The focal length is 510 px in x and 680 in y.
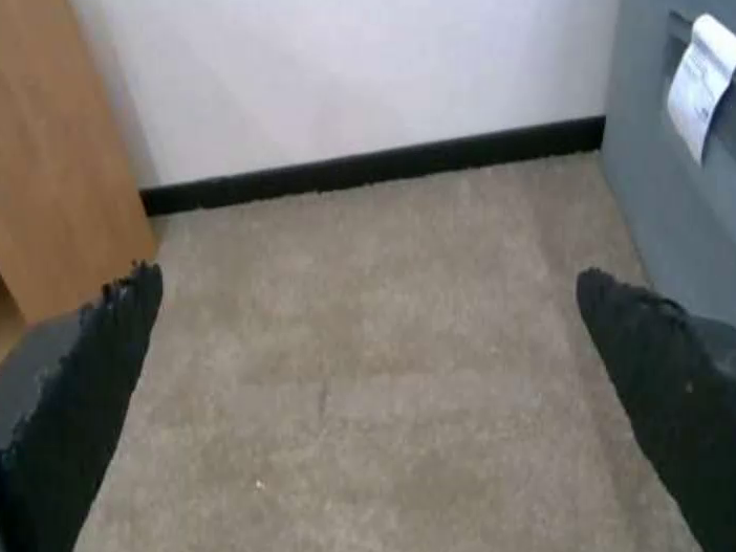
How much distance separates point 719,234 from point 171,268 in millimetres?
805

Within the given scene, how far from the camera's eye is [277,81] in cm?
88.5

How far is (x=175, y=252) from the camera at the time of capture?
3.085 feet

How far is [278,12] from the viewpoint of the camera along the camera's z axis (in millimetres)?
824

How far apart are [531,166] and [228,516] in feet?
2.274

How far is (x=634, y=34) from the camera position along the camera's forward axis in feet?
2.440

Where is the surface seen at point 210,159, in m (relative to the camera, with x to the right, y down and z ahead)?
(-0.304, -0.168, 0.965)

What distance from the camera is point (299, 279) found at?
2.808ft

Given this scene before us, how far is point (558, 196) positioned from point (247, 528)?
2.127ft

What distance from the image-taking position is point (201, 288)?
87.1 centimetres

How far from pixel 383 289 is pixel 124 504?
1.434 feet

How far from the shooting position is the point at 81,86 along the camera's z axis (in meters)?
0.753

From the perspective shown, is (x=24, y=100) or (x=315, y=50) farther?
(x=315, y=50)

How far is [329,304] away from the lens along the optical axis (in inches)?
32.03

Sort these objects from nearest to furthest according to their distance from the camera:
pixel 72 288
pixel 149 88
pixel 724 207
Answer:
pixel 724 207, pixel 72 288, pixel 149 88

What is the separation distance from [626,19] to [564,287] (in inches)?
12.08

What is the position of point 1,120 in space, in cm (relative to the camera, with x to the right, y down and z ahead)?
(-44.8, -14.3, 59.2)

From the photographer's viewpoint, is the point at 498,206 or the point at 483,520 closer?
the point at 483,520

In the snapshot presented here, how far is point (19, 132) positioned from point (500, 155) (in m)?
0.769

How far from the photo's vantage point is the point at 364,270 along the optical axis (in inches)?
33.49

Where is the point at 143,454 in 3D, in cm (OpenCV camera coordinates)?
(-31.1, 18.5, 68.1)

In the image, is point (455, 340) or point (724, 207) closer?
point (724, 207)

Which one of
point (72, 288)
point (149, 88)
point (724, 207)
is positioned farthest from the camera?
point (149, 88)
